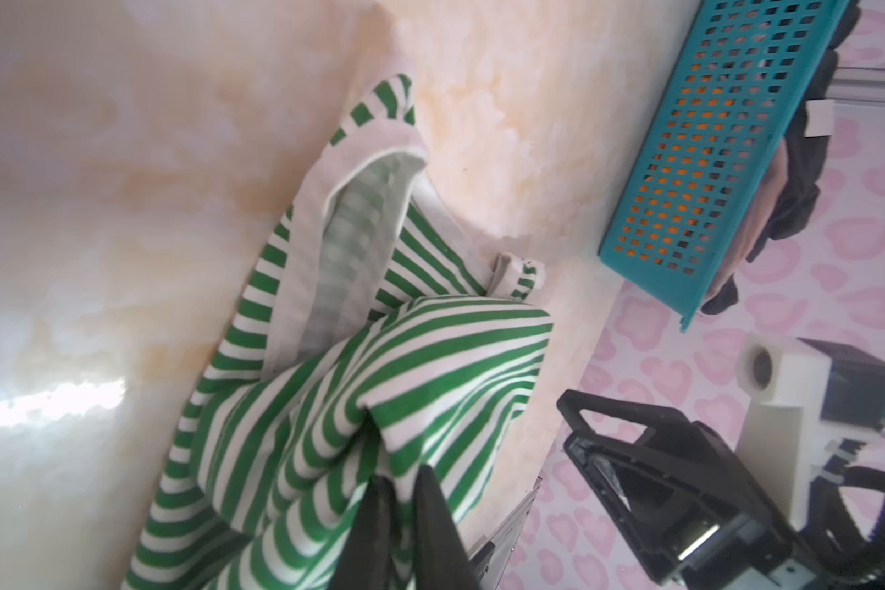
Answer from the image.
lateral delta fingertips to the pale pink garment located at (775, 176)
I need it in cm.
About 32.5 centimeters to the right.
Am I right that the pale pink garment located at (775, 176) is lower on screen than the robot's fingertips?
No.
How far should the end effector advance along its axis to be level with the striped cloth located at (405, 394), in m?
It's 0.011 meters.
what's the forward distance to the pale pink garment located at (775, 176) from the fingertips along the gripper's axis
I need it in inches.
10.0 inches forward.
